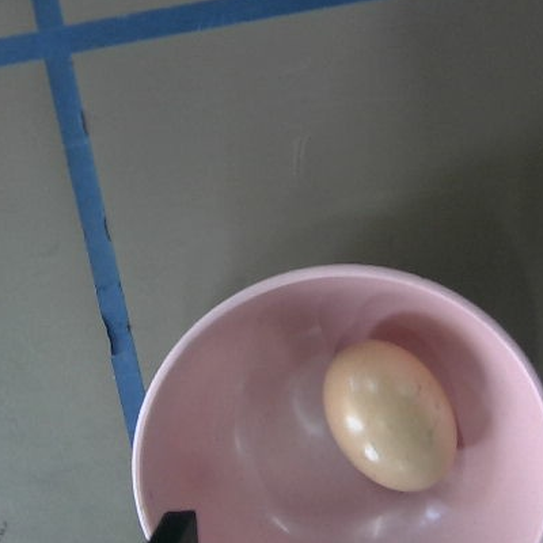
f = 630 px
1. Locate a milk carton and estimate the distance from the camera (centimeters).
There isn't a milk carton in this view.
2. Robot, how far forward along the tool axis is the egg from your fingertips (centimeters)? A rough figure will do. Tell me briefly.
The egg: 5 centimeters.
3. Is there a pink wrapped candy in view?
nope
